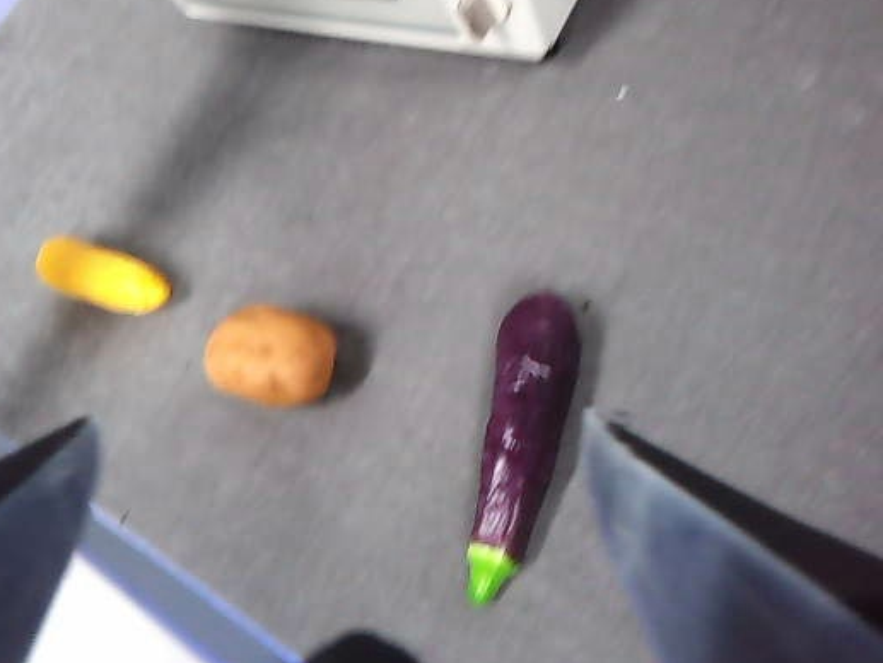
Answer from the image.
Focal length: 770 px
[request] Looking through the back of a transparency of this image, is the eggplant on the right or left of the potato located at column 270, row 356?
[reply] left
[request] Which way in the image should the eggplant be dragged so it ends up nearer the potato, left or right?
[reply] left
